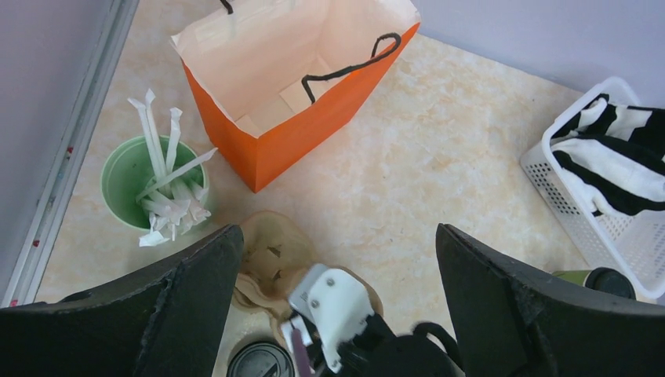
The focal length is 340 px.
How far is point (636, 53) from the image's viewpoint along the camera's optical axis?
0.63m

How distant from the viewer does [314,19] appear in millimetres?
430

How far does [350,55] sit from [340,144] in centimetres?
15.9

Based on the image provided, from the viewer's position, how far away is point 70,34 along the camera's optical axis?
0.48 meters

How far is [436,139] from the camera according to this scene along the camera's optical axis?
2.096 ft

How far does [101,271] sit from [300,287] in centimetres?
36.7

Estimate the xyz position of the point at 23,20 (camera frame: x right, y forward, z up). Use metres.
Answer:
(-0.371, 0.396, 0.198)

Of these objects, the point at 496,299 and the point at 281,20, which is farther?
the point at 281,20

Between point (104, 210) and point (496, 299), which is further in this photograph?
point (104, 210)

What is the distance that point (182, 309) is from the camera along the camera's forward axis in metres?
0.09

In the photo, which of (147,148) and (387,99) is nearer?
(147,148)

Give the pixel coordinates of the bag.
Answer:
(298, 133)

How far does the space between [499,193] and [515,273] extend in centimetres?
62.5

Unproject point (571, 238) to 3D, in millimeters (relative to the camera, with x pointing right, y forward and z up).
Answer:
(469, 675, -100)

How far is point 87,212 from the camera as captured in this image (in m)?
0.47

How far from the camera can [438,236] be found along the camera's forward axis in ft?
0.48

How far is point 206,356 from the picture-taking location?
0.11 m

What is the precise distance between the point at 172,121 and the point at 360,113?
1.129ft
